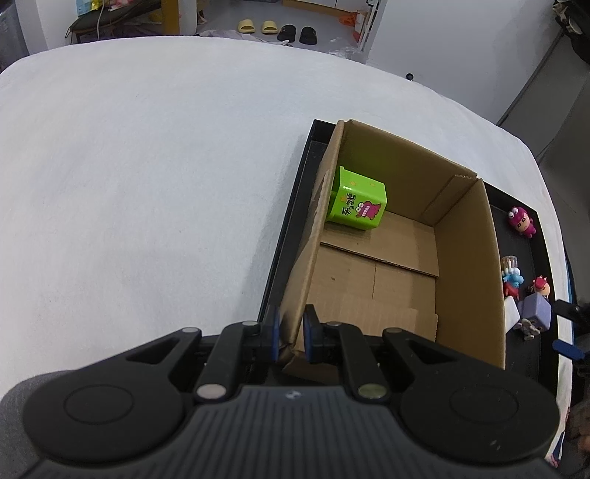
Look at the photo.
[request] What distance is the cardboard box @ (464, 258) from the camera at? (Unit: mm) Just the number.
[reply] 212
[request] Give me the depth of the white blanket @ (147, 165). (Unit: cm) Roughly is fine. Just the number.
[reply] 28
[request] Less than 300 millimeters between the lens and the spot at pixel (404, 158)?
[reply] Yes.
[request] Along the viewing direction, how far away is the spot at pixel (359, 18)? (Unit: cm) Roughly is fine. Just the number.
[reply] 133
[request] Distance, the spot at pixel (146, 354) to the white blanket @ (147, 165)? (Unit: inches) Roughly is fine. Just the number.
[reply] 11
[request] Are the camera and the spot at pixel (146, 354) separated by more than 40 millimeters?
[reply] Yes.
